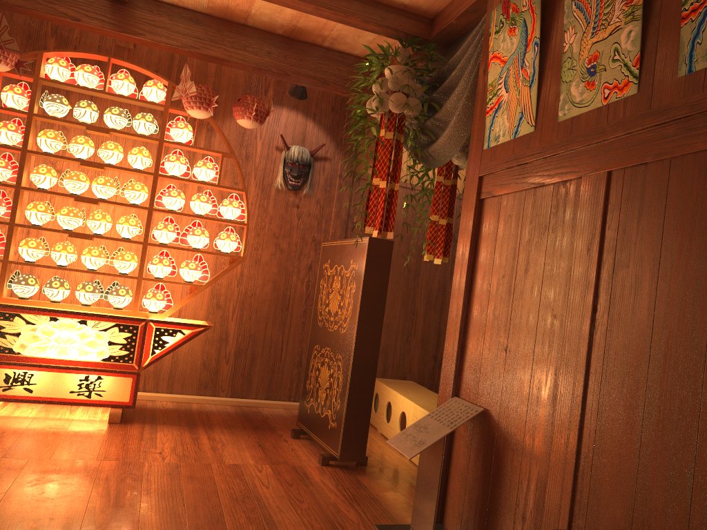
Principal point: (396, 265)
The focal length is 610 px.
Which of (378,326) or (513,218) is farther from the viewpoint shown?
(378,326)

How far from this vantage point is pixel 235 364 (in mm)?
4623

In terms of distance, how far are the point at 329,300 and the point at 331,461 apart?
93 centimetres

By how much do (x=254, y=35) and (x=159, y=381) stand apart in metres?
2.51

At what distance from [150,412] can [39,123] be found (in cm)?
211

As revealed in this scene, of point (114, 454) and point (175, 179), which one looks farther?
point (175, 179)

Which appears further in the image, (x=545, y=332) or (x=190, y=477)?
(x=190, y=477)

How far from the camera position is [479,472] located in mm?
2334

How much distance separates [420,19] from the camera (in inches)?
135

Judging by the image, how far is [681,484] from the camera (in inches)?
58.1

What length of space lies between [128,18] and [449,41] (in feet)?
6.28

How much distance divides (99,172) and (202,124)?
2.63ft

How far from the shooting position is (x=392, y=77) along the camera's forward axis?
3381 millimetres

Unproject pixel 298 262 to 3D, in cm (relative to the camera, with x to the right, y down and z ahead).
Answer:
(-77, -2, 481)

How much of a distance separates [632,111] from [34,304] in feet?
11.3

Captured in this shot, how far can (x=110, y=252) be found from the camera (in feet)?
14.2

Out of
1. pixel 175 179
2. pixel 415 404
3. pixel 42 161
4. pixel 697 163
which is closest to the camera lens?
pixel 697 163

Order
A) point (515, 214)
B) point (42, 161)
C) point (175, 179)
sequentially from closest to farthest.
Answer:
point (515, 214) < point (175, 179) < point (42, 161)

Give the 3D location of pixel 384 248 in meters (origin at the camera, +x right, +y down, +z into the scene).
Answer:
(-0.06, -0.09, 3.31)

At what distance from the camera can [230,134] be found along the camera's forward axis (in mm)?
4627

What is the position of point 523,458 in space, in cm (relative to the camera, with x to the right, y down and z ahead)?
(43, 66, 209)

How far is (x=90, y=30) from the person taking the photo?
362 centimetres

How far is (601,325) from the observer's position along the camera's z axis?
71.6 inches
